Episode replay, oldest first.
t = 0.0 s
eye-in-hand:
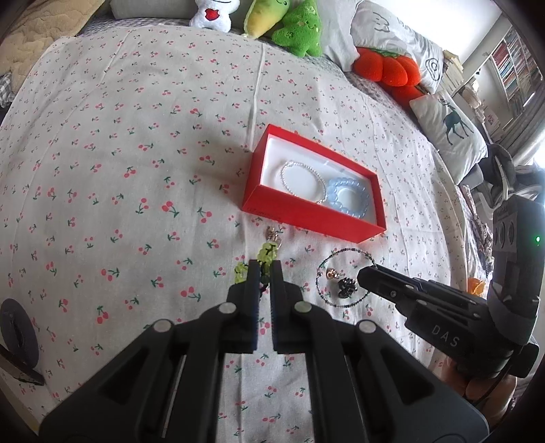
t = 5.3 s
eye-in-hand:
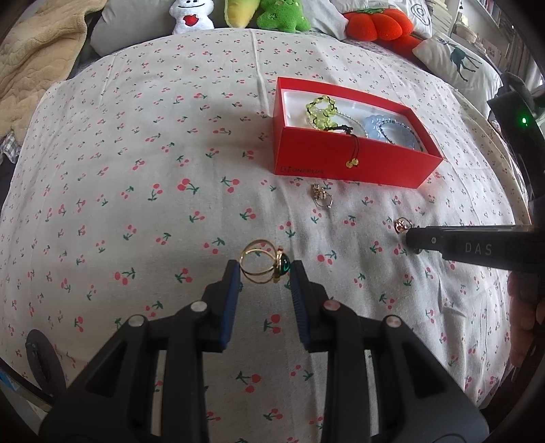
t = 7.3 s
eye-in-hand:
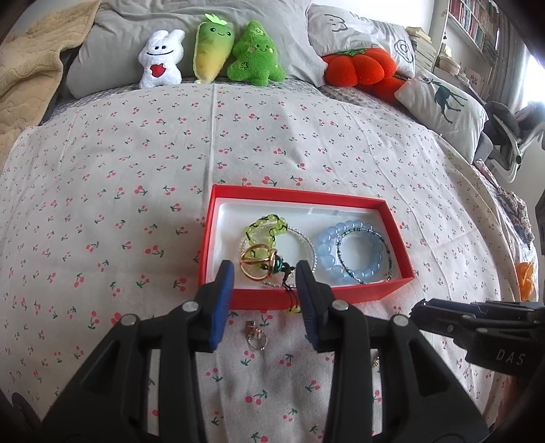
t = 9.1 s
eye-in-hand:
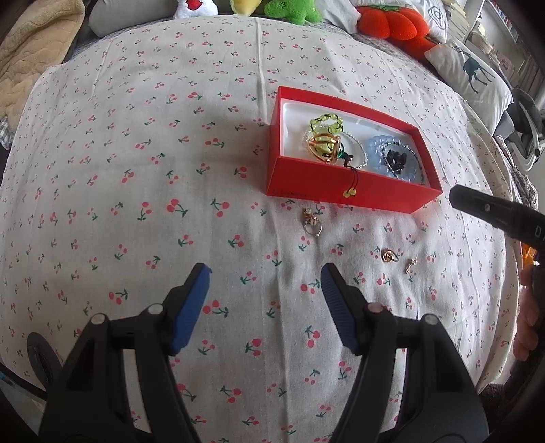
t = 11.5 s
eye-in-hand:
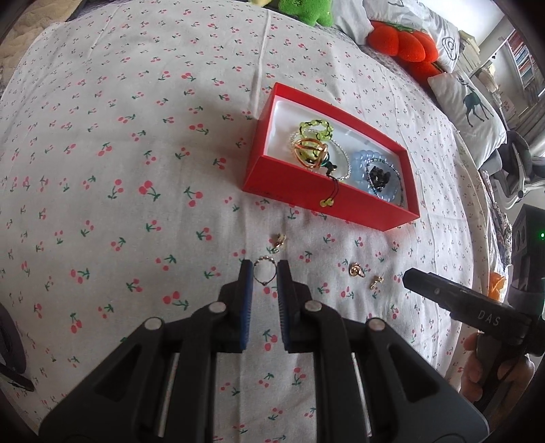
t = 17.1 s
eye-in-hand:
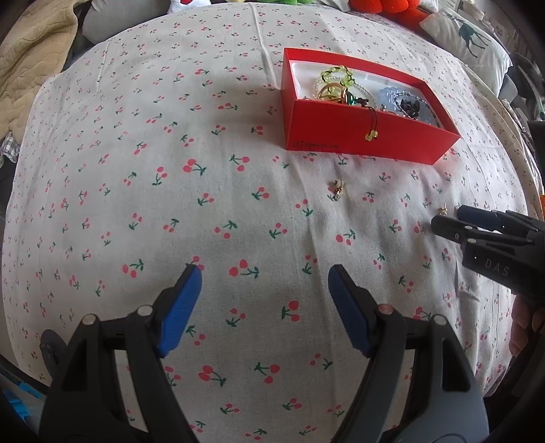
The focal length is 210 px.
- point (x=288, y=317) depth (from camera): 12 cm
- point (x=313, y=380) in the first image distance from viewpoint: 5 cm
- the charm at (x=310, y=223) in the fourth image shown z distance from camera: 18 cm
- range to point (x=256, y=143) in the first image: 28 cm
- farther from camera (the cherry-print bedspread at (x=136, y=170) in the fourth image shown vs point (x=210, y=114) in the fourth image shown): point (x=210, y=114) in the fourth image shown
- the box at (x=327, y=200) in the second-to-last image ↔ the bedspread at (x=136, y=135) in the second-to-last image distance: 18 cm
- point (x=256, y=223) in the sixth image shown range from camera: 14 cm
